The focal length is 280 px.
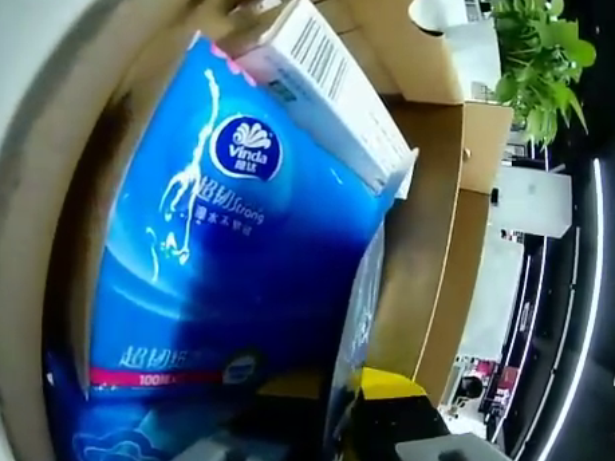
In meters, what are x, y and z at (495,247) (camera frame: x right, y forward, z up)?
(0.700, 0.889, -0.058)

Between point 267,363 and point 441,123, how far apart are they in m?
0.174

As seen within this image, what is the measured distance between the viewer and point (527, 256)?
154.70 inches

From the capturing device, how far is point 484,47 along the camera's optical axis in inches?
14.98

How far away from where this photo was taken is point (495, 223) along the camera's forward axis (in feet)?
13.970

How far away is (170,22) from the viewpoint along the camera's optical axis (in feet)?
0.299

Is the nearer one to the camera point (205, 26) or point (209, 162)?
point (209, 162)

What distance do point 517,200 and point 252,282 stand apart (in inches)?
217.36

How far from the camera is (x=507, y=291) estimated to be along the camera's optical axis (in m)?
0.843

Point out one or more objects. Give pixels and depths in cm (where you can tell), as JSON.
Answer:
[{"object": "green potted plant", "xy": [536, 42]}, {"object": "blue pack", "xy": [215, 249], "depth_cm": 7.1}, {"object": "cardboard box", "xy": [413, 249], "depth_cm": 15.1}, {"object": "barcode carton", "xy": [328, 87], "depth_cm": 8.9}]

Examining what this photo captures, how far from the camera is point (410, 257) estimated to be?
15.1cm

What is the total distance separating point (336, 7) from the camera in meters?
0.117

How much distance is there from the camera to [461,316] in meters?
0.254

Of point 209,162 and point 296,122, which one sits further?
point 296,122

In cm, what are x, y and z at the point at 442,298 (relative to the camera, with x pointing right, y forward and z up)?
(14.2, 26.7, -7.1)

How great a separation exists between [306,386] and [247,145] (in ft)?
0.276

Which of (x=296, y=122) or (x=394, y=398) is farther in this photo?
(x=296, y=122)

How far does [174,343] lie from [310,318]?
0.188 ft
